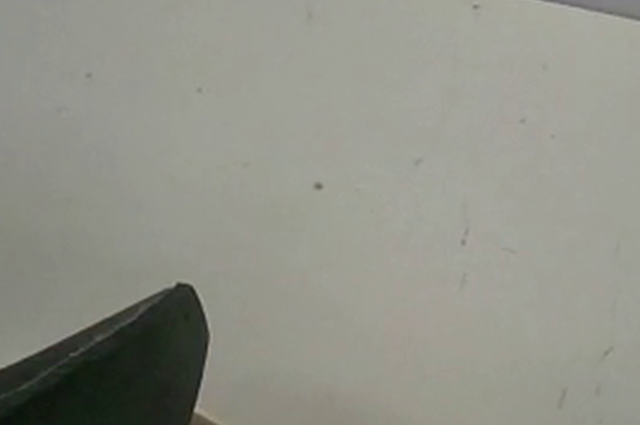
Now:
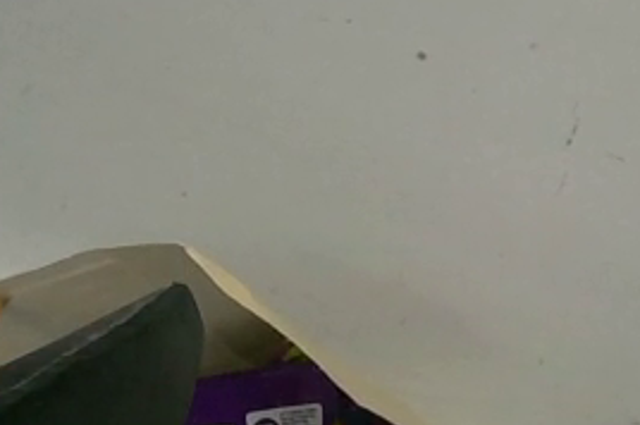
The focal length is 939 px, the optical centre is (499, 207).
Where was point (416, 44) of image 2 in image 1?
[311, 175]
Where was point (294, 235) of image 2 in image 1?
[222, 368]
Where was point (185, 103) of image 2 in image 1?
[100, 263]
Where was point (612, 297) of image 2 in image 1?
[524, 375]
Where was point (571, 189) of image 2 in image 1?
[472, 284]
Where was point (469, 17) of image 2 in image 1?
[355, 144]
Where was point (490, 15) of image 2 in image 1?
[374, 139]
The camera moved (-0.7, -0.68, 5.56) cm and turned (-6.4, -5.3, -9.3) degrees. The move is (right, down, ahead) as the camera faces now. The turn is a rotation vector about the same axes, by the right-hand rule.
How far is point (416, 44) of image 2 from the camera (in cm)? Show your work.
Same point in image 1: (311, 175)
Lens distortion: small
Without the rotation = (311, 175) rotated by (6.4, 5.3, 9.3) degrees = (414, 48)
Shift in y = 48 - 44 = 4 px, too small to triangulate
Depth ~ 61.9 cm
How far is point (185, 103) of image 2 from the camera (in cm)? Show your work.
Same point in image 1: (100, 263)
Lens distortion: small
Without the rotation = (100, 263) rotated by (6.4, 5.3, 9.3) degrees = (202, 102)
Shift in x = 202 - 185 = 17 px
Pixels from centre = 202 - 499 = -297 px
Depth = (focal length * move right - pixels from centre * move ahead) / shift = (939 * (-0.7) - (-297) * 5.56) / 17 = (-657.3 - (-1651.32)) / 17 = 994.02 / 17 = 58.5 cm
